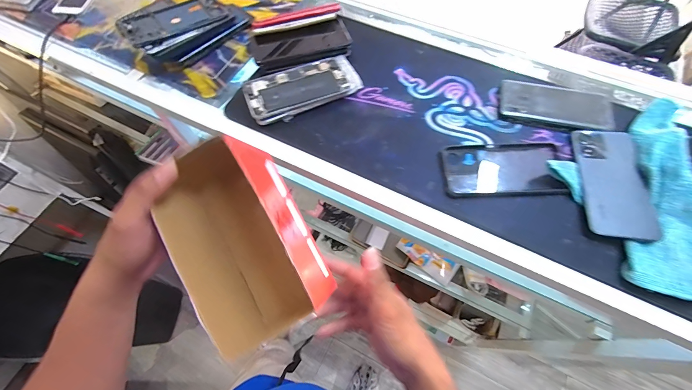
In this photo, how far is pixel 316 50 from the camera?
1.671 ft

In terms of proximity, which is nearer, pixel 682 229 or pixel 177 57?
pixel 682 229

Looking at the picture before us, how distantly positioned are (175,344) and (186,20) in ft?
4.245

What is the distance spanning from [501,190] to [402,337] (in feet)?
0.803

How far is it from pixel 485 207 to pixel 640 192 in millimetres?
199

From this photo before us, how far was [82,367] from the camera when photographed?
0.972ft

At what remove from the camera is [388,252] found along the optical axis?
82.8 cm

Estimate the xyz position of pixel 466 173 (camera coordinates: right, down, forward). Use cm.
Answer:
(16.9, -3.0, 42.2)

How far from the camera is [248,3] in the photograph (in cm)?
59.9

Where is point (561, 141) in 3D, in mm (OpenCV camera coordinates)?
(316, -79, 441)

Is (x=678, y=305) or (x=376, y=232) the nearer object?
(x=678, y=305)

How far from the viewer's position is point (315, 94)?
46.1 cm

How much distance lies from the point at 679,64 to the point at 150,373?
9.805 ft

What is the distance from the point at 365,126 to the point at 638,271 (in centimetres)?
37.3

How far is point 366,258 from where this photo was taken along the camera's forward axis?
0.305 m

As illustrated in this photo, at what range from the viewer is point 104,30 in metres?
0.553

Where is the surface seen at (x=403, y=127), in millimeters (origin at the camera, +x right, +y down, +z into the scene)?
(87, -102, 457)

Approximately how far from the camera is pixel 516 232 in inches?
15.08

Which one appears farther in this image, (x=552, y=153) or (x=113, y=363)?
(x=552, y=153)

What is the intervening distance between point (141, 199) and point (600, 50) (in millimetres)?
1902

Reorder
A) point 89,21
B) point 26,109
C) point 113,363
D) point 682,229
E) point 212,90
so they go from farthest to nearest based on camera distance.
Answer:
1. point 26,109
2. point 89,21
3. point 212,90
4. point 682,229
5. point 113,363

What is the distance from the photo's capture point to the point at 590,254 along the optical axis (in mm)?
369

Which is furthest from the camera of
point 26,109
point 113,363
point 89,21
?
point 26,109
